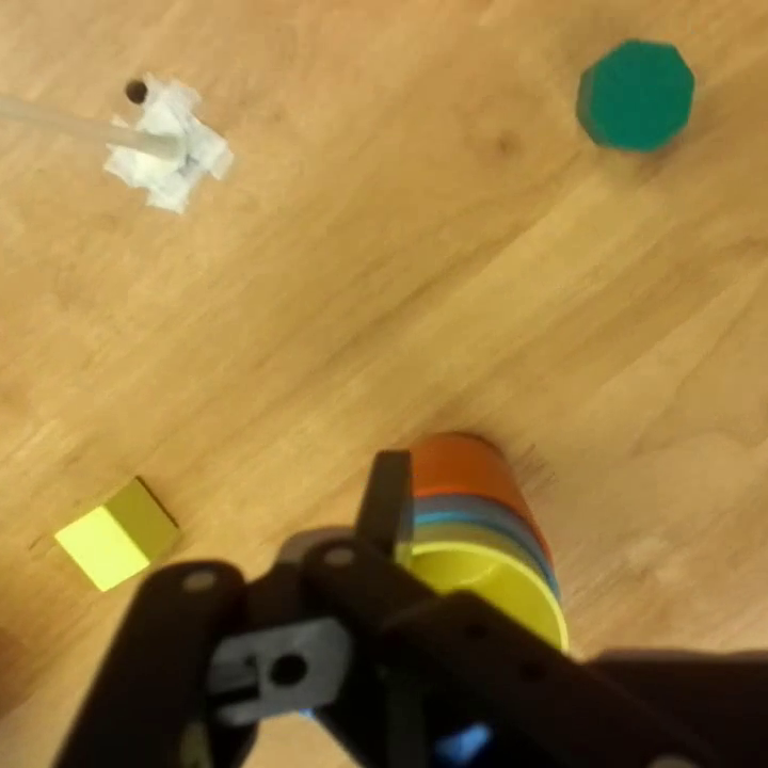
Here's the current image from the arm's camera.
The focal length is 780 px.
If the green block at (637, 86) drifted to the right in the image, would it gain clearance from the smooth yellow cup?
yes

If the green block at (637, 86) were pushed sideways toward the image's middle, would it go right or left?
left

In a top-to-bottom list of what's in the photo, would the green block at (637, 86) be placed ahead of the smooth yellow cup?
yes

